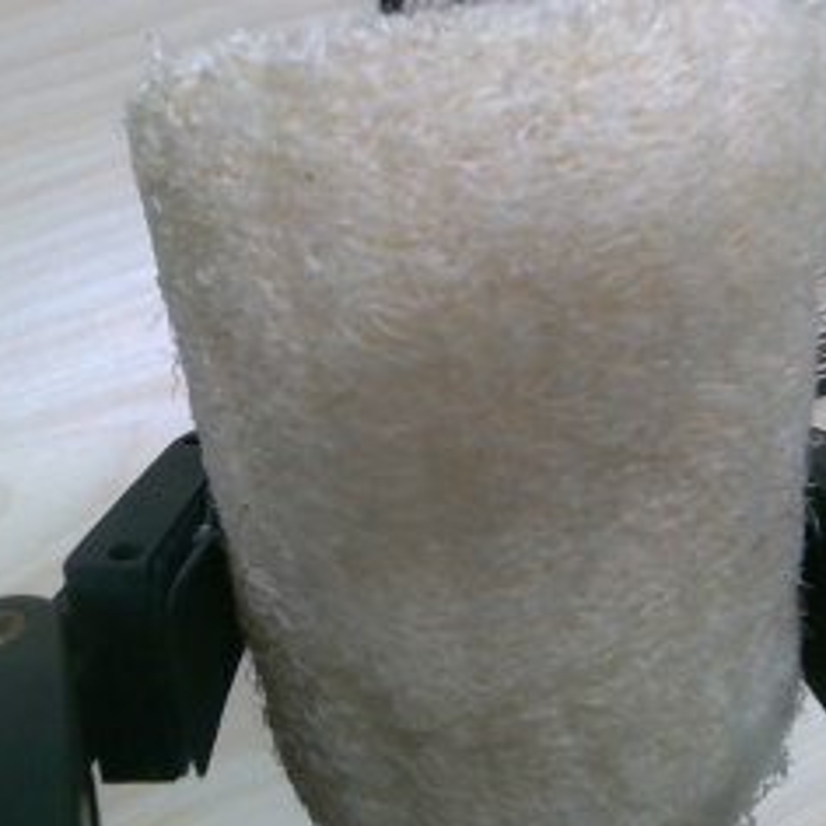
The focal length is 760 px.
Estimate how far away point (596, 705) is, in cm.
6.5
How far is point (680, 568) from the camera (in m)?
0.063
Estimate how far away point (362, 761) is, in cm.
7.1
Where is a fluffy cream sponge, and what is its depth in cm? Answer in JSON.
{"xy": [488, 201], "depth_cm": 5.1}
